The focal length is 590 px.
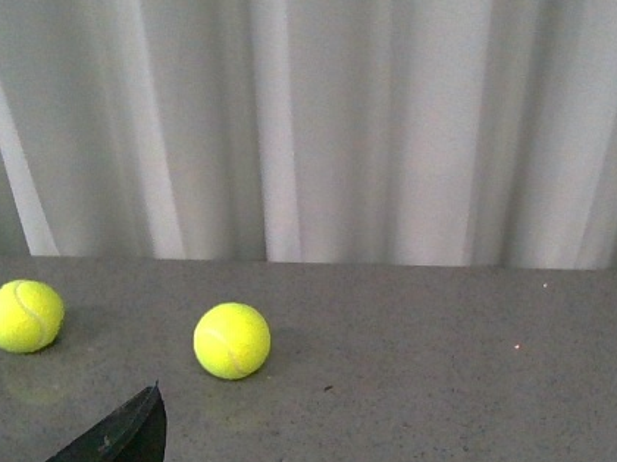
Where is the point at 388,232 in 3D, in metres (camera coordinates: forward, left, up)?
(0.720, -0.099, -0.002)

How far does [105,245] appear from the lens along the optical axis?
76.5cm

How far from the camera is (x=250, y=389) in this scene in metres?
0.51

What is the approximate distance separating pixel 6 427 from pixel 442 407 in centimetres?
36.0

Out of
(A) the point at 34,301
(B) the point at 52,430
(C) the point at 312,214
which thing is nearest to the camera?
(B) the point at 52,430

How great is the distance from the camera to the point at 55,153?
686 mm

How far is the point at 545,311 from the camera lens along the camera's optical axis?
0.61 m

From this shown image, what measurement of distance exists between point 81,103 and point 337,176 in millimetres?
293

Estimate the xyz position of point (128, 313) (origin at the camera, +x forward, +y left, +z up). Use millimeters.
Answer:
(623, 188, -87)

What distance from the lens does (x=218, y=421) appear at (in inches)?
18.74

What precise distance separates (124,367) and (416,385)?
268mm

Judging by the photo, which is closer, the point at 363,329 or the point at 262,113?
the point at 363,329

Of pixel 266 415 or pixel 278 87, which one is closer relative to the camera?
pixel 266 415

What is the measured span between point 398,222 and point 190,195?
9.68 inches

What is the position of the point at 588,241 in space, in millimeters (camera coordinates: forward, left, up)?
(681, -337, -12)

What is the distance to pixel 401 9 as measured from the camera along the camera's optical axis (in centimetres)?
59.2

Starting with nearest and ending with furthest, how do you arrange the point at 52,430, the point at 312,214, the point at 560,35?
the point at 52,430
the point at 560,35
the point at 312,214

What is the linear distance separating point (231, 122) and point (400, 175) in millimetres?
199

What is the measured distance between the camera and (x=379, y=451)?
0.44m

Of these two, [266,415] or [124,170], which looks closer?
[266,415]

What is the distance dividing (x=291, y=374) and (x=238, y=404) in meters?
0.06

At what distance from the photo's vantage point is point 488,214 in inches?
27.34

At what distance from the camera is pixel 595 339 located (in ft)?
1.84
